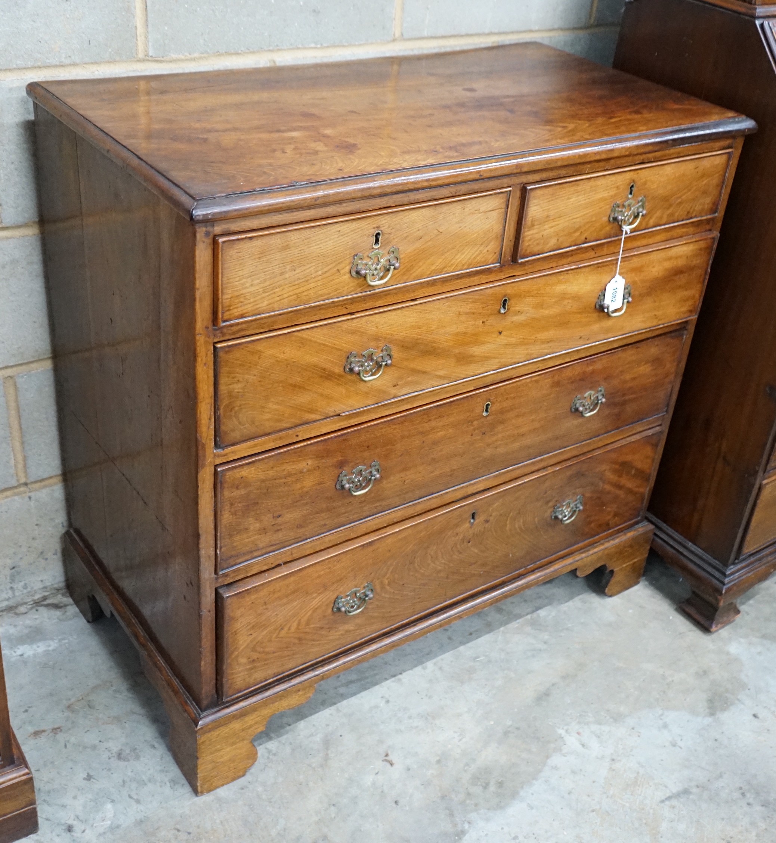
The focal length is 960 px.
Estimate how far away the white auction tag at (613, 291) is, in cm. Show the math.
Opposite edges: (619, 274), (619, 314)
True span ≈ 7.5 cm
Span in pixels = 314 - 274 = 40 px
Distance from the camera = focal length × true span / span in pixels = 960 × 7.5 / 40 = 180.0 cm
